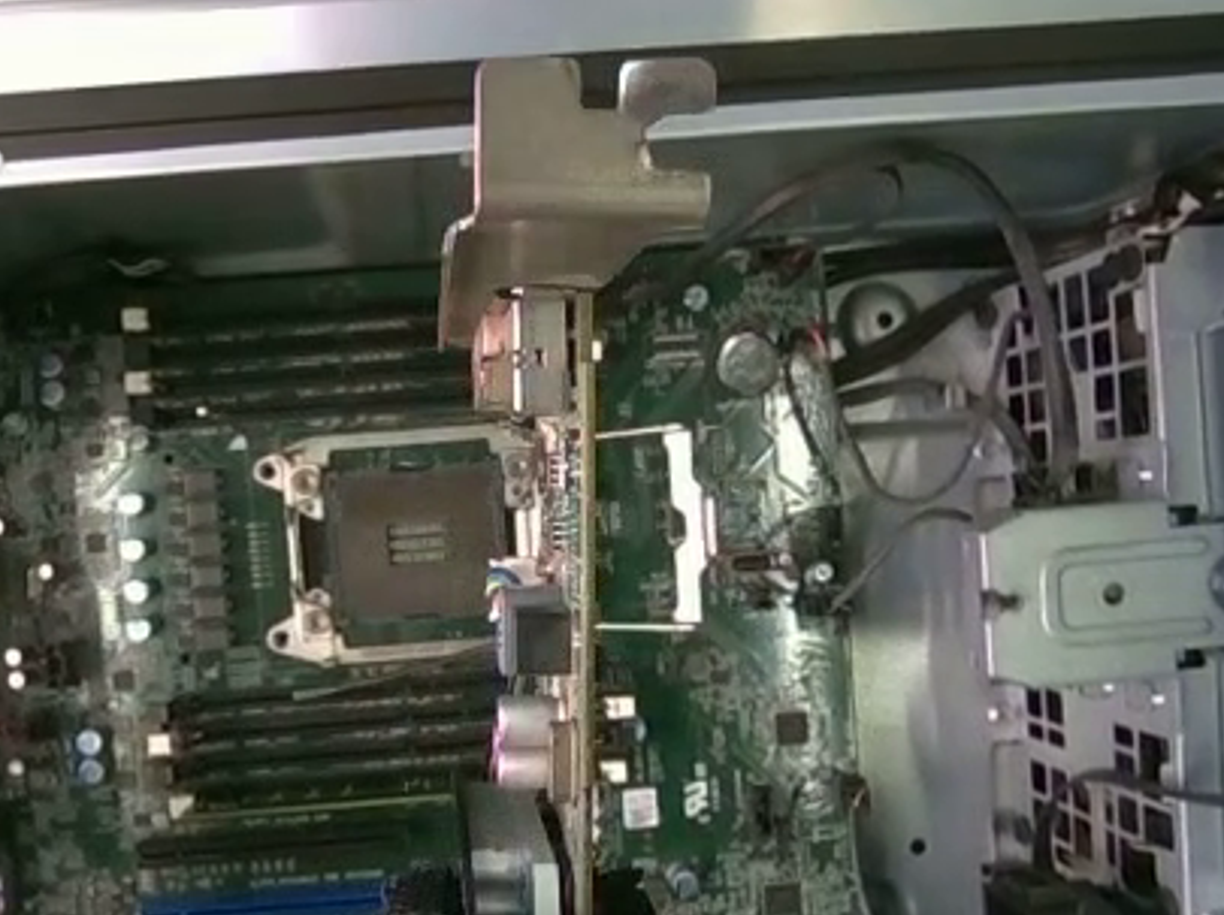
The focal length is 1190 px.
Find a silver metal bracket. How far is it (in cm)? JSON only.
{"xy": [1104, 593], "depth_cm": 32.1}
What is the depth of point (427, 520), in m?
0.39
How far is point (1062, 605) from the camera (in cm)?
32.0
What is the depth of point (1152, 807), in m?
0.34
